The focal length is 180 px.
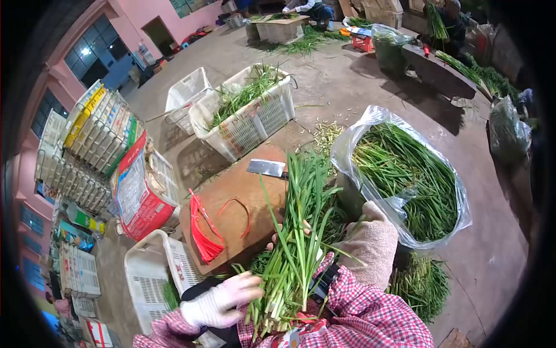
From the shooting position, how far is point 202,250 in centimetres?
62.3

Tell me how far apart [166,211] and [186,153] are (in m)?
0.740

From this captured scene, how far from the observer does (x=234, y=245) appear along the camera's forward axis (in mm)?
641

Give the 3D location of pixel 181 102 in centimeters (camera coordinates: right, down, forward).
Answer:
(-101.3, -75.7, 170.3)

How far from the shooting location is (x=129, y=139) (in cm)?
125.7

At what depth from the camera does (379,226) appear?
1.297 ft

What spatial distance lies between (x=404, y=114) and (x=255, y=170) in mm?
1145

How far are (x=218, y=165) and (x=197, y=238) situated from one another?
2.356 ft

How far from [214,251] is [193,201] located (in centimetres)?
26.4

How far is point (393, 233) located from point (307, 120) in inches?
39.91

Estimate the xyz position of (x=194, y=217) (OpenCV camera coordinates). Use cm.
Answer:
(-35.6, 21.8, 74.2)

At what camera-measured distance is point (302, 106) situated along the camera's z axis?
4.370ft

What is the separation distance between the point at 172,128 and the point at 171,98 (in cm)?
35.2

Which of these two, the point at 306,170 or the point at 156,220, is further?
the point at 156,220

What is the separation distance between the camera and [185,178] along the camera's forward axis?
1.374 m

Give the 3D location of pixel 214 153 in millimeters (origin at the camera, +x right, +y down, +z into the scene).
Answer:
(-450, -125, 1344)

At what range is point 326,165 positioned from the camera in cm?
50.3

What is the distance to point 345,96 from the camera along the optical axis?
4.142 feet

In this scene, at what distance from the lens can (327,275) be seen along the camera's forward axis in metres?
0.334
